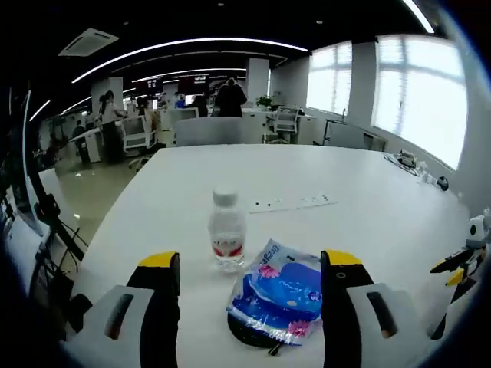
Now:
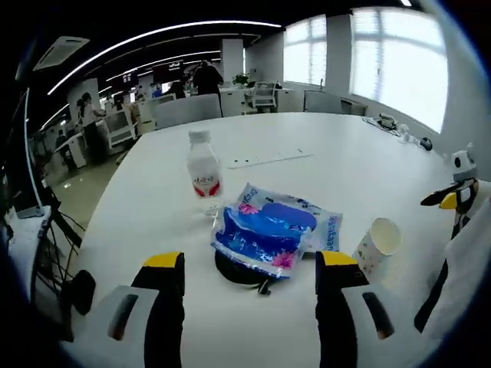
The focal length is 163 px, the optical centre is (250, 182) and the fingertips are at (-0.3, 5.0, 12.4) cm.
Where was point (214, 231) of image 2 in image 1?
[231, 298]
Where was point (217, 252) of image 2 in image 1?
[232, 315]
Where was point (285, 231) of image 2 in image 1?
[304, 303]
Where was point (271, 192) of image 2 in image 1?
[293, 249]
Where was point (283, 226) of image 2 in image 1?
[303, 295]
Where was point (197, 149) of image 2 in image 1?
[221, 211]
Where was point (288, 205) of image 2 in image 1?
[309, 266]
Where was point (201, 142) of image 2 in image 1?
[226, 207]
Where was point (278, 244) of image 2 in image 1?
[295, 315]
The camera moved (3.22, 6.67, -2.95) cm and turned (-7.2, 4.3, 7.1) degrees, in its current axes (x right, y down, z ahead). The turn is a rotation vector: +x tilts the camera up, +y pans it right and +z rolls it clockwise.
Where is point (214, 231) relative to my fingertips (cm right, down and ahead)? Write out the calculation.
In image 1: (231, 298)
Lens distortion: too large to triangulate
Depth by eye ≈ 23.0 cm
Right of the camera ≈ -5.4 cm
Down from the camera ≈ 7.4 cm
From the fingertips = (right, down, depth) − fingertips = (-5.4, 7.4, 23.0) − (-0.3, 5.0, 12.4) = (-5.1, 2.4, 10.6) cm
If I closed now, would that point be between the fingertips? no
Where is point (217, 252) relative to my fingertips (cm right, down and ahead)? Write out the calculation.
In image 1: (232, 315)
Lens distortion: too large to triangulate
Depth by eye ≈ 24.0 cm
Right of the camera ≈ -5.3 cm
Down from the camera ≈ 11.3 cm
From the fingertips = (right, down, depth) − fingertips = (-5.3, 11.3, 24.0) − (-0.3, 5.0, 12.4) = (-5.0, 6.3, 11.6) cm
If I closed now, would that point be between the fingertips? no
